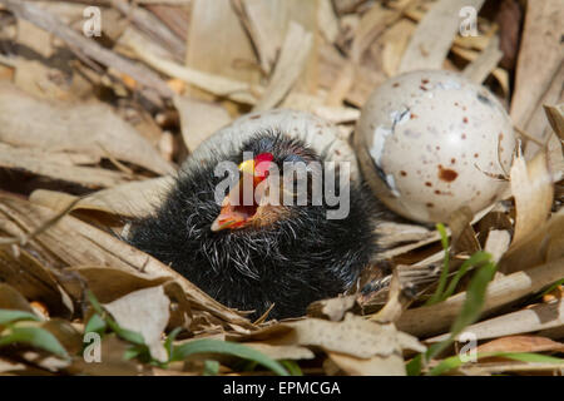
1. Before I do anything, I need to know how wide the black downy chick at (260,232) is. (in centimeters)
5.0 centimeters
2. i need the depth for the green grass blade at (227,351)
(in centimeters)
15.4 centimeters
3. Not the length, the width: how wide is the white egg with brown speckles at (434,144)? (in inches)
1.3 inches
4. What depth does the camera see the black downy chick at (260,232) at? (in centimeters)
18.7 centimeters
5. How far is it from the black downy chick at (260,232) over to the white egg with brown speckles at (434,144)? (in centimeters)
4.5 centimeters
